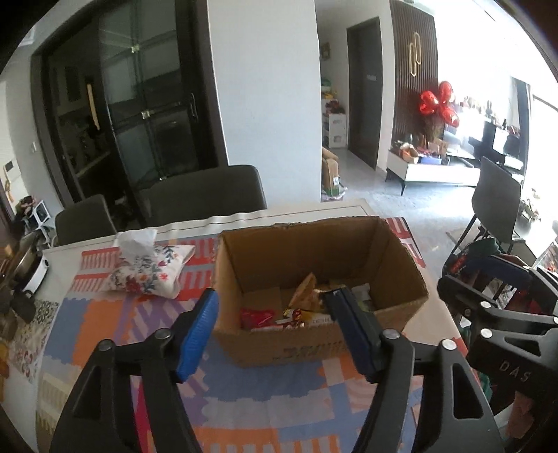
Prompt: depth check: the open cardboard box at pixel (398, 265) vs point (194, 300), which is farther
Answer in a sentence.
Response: Checking the open cardboard box at pixel (398, 265) against point (194, 300), the farther from the camera turns out to be point (194, 300).

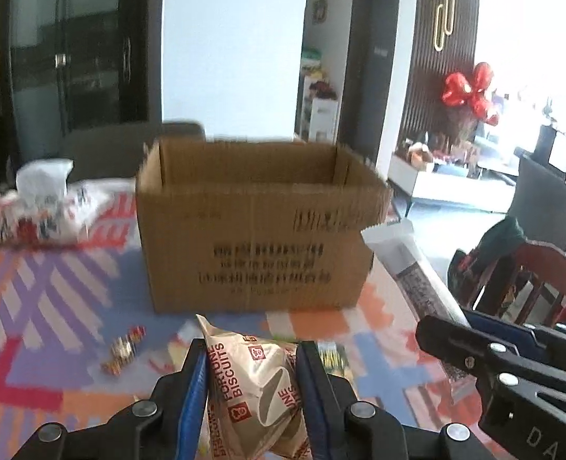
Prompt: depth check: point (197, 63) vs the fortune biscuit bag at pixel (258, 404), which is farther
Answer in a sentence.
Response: Checking point (197, 63) against the fortune biscuit bag at pixel (258, 404), the farther from the camera turns out to be point (197, 63).

